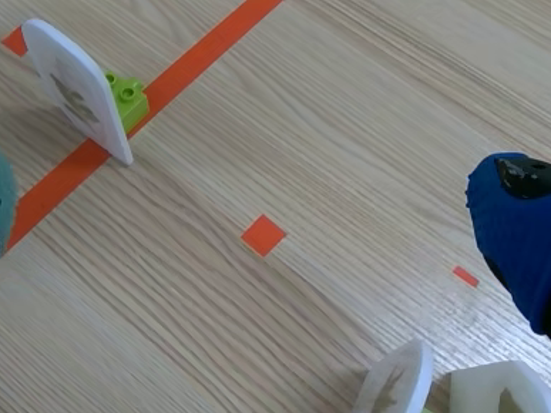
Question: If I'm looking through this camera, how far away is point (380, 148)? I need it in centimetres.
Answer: 36.0

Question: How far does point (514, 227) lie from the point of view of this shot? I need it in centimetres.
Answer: 10.0

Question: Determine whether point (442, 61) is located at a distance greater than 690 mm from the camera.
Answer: No

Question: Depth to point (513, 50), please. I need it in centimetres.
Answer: 39.4

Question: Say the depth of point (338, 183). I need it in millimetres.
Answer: 349

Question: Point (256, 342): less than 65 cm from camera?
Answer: Yes

